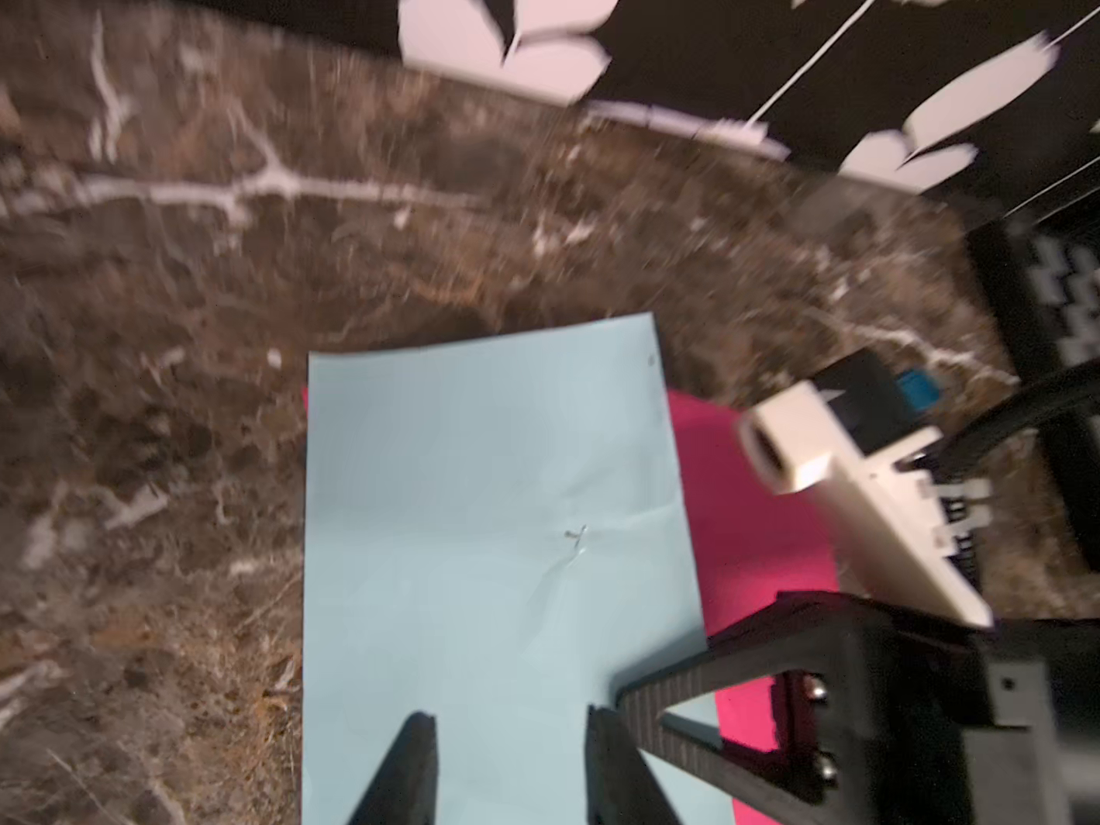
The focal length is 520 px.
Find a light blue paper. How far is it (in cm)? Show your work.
Position in the image: (498, 554)
Endpoints: (305, 612), (701, 616)
Size in pixels = sqrt((701 - 305)**2 + (616 - 612)**2) = 396 px
Physical size ~ 14.8 cm
Distance = focal length * physical size / size in pixels = 520 * 14.8 / 396 = 19.4 cm
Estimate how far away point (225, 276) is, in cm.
22.5
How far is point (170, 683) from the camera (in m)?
0.178
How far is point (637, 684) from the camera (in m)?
0.180
